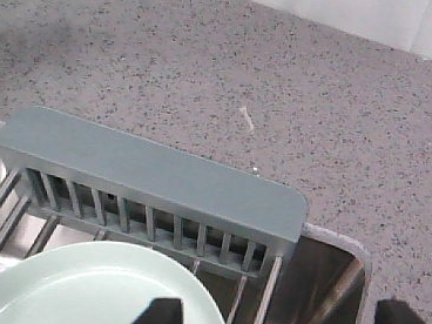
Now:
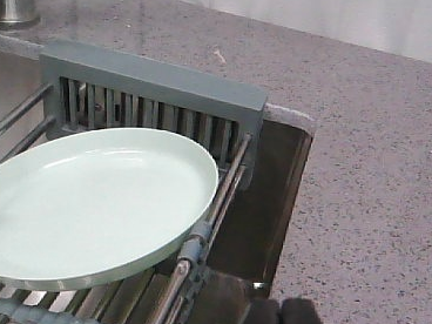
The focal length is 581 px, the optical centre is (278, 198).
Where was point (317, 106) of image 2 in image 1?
[376, 222]
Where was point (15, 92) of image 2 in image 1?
out of view
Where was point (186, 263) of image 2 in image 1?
out of view
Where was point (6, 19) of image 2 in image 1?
out of view
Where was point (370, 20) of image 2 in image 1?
out of view
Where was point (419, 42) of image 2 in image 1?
out of view
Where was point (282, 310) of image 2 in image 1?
on the gripper
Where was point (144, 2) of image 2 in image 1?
out of view
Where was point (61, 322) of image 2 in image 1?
out of view
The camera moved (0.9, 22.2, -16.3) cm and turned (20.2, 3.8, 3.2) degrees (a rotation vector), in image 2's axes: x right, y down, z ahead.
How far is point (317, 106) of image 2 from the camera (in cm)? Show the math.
Same point in image 1: (376, 222)
Lens distortion: small
Without the rotation = (376, 222) rotated by (-20.2, -3.8, -3.2) degrees = (350, 433)
Parallax in y = 433 − 106 = 327 px
Pixels from centre = 433 − 198 = 235 px
Depth = (focal length × move down − pixels from centre × move ahead) ÷ parallax = (581 × 22.2 − 235 × (-16.3)) ÷ 327 = (12898.2 − (-3830.5)) ÷ 327 = 16728.7 ÷ 327 = 51.2 cm
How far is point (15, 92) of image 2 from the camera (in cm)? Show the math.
Same point in image 1: out of view, so can't triangulate
Depth ≈ 53.2 cm
